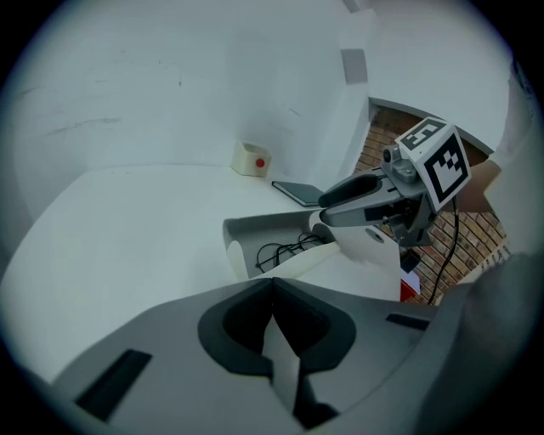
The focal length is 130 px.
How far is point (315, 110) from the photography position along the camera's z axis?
0.568 metres

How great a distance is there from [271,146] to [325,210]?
1.672 feet

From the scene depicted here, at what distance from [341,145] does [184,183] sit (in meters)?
0.900

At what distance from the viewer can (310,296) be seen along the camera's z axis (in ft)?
0.226

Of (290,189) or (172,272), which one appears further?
(290,189)

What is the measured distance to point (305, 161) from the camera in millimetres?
745

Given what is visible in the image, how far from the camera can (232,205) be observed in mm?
253

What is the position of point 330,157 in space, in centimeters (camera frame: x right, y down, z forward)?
(39.8, -41.0, 79.7)

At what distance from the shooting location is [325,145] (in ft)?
2.581

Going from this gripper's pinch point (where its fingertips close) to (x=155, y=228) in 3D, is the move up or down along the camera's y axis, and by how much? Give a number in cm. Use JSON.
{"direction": "up", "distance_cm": 3.7}

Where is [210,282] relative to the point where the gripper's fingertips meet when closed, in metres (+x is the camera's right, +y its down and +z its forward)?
(-0.071, 0.014, 0.005)

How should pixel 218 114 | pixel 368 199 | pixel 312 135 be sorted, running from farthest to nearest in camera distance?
pixel 312 135 → pixel 218 114 → pixel 368 199

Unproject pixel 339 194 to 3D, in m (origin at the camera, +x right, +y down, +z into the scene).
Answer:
(0.108, -0.036, 0.192)

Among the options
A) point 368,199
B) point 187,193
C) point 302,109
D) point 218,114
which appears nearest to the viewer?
point 368,199

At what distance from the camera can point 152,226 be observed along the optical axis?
14.1cm

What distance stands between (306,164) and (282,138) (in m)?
0.273

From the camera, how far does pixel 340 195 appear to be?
0.193 metres

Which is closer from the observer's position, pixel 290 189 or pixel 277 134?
pixel 290 189

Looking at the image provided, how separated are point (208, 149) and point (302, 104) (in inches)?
19.70

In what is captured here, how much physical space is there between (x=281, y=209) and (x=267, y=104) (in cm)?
45.4

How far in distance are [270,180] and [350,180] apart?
0.333 meters

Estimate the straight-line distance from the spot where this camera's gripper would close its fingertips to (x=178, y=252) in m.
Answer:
0.119

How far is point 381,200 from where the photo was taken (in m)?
0.116

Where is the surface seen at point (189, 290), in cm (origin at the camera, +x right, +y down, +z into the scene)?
(-7.9, 7.0, 10.1)

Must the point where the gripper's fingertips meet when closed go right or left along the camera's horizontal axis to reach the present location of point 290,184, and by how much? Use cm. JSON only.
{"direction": "right", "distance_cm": 5.6}

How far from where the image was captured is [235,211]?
23.7cm
